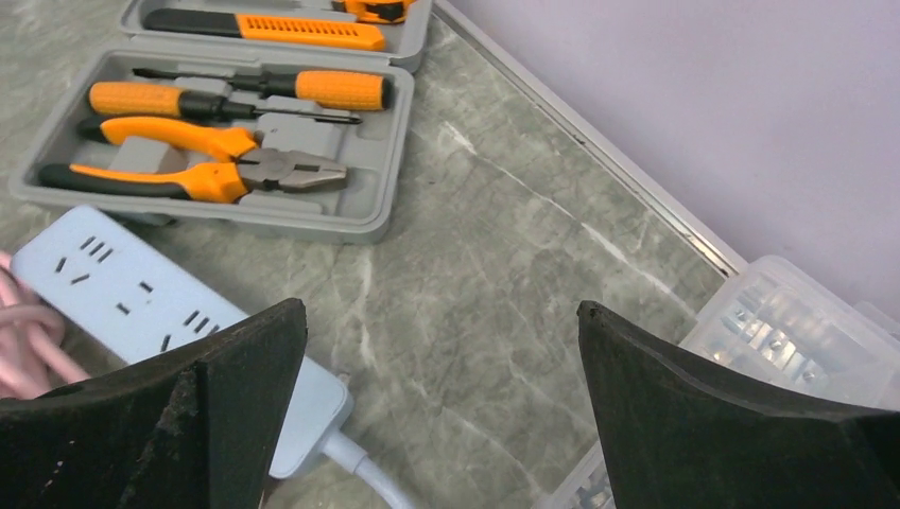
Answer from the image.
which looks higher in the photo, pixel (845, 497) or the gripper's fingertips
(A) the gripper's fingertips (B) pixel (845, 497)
(A)
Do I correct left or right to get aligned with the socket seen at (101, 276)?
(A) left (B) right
(A)
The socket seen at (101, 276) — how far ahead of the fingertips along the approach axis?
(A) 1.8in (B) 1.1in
(A)
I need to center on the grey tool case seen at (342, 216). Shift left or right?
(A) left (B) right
(A)
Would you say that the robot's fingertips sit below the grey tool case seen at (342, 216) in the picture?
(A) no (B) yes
(B)
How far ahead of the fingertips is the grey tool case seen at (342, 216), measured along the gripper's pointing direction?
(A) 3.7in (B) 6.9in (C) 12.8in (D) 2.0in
(A)
